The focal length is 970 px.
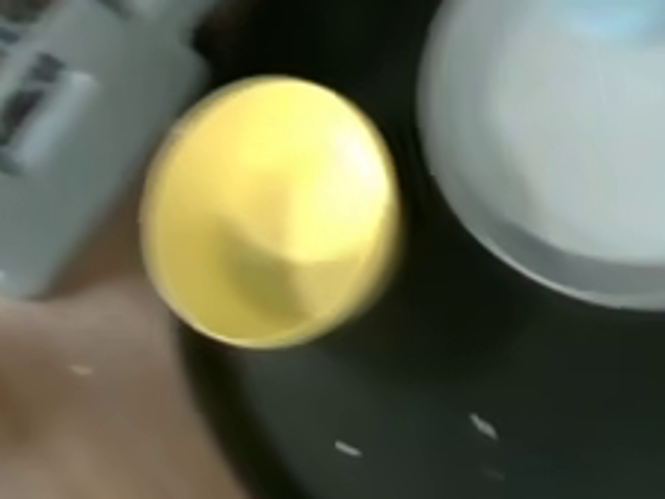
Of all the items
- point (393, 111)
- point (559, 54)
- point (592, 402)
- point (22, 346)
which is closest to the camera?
point (592, 402)

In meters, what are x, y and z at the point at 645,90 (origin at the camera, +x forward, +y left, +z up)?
(0.411, -0.135, 0.069)

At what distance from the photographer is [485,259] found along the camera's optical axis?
43.1cm

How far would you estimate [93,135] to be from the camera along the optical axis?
488 millimetres

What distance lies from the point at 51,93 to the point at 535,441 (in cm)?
27.8

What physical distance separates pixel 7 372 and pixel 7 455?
0.044m

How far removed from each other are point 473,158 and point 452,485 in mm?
142

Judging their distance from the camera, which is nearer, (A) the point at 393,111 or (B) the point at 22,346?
(A) the point at 393,111

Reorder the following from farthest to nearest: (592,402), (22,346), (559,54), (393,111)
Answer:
(22,346)
(393,111)
(559,54)
(592,402)

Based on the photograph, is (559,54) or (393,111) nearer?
(559,54)

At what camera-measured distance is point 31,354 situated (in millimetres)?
529

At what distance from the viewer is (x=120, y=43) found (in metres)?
0.464

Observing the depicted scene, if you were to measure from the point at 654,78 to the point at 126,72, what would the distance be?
9.87 inches

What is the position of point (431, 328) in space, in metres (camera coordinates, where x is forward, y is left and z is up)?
(0.435, -0.044, -0.034)

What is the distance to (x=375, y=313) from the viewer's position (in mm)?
447

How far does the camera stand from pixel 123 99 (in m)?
0.488

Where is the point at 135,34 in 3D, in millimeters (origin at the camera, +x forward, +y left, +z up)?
(466, 97, 106)

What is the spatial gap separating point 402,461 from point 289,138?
158 mm

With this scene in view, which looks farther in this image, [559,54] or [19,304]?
[19,304]

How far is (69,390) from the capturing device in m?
0.515

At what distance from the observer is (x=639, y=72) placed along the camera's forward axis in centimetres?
41.4

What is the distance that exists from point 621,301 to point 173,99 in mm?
257

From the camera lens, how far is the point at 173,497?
1.566 feet
